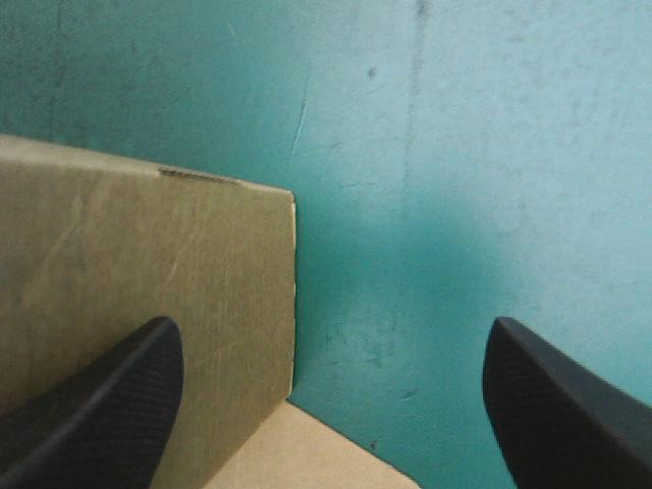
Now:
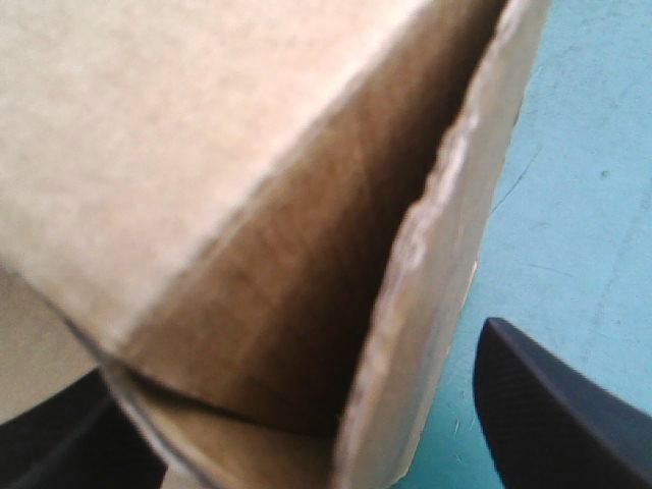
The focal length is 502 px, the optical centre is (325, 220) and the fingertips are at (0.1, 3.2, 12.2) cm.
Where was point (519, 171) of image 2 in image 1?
[299, 100]
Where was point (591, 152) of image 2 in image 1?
[354, 53]
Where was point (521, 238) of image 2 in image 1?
[325, 167]
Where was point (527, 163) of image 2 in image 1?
[303, 89]
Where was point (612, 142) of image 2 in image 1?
[370, 34]
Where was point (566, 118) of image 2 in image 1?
[322, 25]
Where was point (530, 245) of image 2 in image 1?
[332, 169]
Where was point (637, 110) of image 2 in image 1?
out of view
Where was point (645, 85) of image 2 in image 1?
out of view
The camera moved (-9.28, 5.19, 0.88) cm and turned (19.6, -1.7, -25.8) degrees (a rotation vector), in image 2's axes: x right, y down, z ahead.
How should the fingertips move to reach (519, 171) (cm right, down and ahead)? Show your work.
Same point in image 1: (299, 100)
Lens distortion: small
With the camera's turn undone = (299, 100) rotated by (-19.6, 1.7, 25.8) degrees = (330, 272)
Shift in x = 330 - 519 = -189 px
Pixels from centre = 330 - 325 = 5 px
Depth = (focal length * move right - pixels from centre * move ahead) / shift = (502 * (-9.28) - 5 * 0.88) / (-189) = (-4658.56 - 4.4) / (-189) = -4662.96 / (-189) = 24.7 cm
Right of the camera = (x - centre x) * depth / focal length = (519 - 325) * 24.7 / 502 = 9.5 cm
Down from the camera = (y - centre y) * depth / focal length = (171 - 220) * 24.7 / 502 = -2.4 cm
From the fingertips = (right, down, depth) - fingertips = (9.5, -2.4, 24.7) - (0.1, 3.2, 12.2) = (9.4, -5.6, 12.5) cm
Would the fingertips close on that exact spot? no
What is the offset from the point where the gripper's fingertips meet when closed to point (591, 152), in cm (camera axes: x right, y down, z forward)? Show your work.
Same point in image 1: (354, 53)
Lens distortion: small
With the camera's turn undone = (354, 53) rotated by (-19.6, 1.7, 25.8) degrees = (397, 256)
Shift in x = 397 - 591 = -194 px
Pixels from centre = 397 - 325 = 72 px
Depth = (focal length * move right - pixels from centre * move ahead) / shift = (502 * (-9.28) - 72 * 0.88) / (-194) = (-4658.56 - 63.36) / (-194) = -4721.92 / (-194) = 24.3 cm
Right of the camera: about 12.7 cm
Down from the camera: about -3.3 cm
From the fingertips = (right, down, depth) - fingertips = (12.7, -3.3, 24.3) - (0.1, 3.2, 12.2) = (12.6, -6.5, 12.1) cm
Would the fingertips close on that exact spot? no
